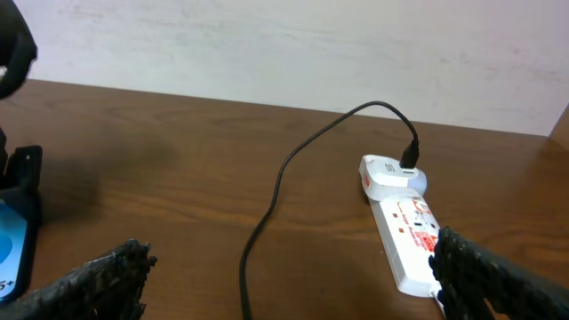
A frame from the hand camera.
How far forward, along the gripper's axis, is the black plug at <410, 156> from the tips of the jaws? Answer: approx. 10.6 inches
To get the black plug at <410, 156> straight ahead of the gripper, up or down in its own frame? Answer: down
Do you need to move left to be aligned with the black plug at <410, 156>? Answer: nope
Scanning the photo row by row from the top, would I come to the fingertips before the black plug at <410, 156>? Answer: nope
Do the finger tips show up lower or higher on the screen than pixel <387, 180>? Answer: lower
